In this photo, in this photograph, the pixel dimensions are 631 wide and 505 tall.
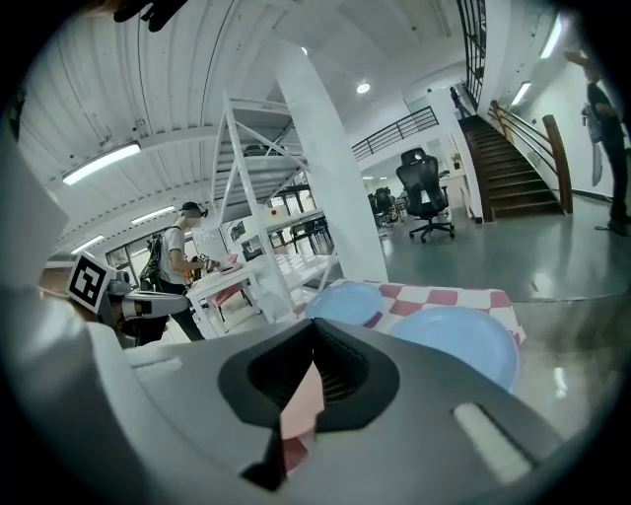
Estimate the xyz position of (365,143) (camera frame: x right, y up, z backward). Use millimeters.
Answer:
(2256, 4703, -5871)

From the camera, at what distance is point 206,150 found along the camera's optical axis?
211.1 centimetres

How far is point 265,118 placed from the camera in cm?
92.1

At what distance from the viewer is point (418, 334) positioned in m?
0.254

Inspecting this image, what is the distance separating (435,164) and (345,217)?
4.895 ft

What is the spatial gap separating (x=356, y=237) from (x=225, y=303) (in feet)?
9.842

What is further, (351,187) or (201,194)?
(201,194)

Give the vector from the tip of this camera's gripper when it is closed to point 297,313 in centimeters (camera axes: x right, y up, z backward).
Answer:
(-6.4, -19.9, -41.9)

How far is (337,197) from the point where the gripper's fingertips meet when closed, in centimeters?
85.7

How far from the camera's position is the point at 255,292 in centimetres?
121.6

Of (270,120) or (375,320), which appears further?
(270,120)

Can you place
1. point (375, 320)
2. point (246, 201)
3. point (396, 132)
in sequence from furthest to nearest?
point (396, 132) > point (246, 201) > point (375, 320)

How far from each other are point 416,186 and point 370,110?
6452 mm

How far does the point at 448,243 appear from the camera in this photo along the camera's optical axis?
4.693 ft

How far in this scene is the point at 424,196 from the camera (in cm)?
154.5

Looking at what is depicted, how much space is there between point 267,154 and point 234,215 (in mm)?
1358

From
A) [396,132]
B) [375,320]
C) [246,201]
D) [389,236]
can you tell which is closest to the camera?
[375,320]

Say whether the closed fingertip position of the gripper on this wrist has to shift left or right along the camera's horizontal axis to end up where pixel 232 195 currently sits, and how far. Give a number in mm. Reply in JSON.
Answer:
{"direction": "left", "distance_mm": 758}

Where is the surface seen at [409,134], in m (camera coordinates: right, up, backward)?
(3.666, 4.364, -4.448)

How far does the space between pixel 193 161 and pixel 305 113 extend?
110.50 inches

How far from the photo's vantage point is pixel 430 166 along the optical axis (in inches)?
53.47

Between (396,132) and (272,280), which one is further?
(396,132)

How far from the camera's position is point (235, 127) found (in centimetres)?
66.6

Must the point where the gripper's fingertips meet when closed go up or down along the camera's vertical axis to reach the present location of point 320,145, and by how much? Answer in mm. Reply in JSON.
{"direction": "up", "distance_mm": 675}

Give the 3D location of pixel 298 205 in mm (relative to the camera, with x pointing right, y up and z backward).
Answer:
(-857, 1919, -6937)

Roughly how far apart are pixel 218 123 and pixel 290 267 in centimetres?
241.7

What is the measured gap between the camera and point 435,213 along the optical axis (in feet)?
5.033
